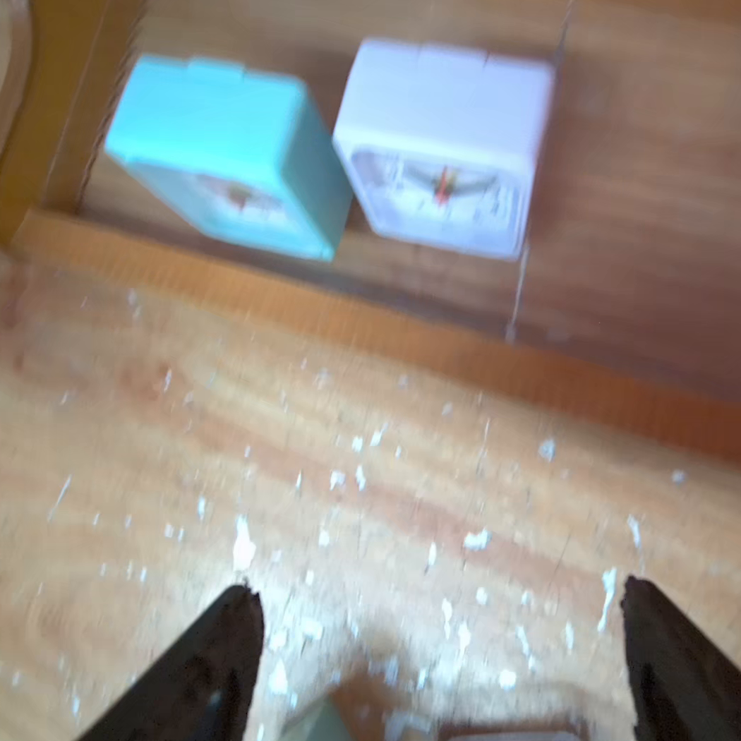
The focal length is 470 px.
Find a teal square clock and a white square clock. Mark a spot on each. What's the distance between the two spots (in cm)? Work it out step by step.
Teal square clock: at (220, 136), depth ≈ 14.2 cm
White square clock: at (441, 122), depth ≈ 13.4 cm
Difference across the image ≈ 6.6 cm
Depth difference = 14.2 - 13.4 = 0.8 cm
Distance = √(difference across the image² + depth difference²) = √(6.6² + 0.8²) = 6.6 cm
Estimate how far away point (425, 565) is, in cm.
19.6
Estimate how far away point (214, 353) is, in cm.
22.1
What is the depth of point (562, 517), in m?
0.191
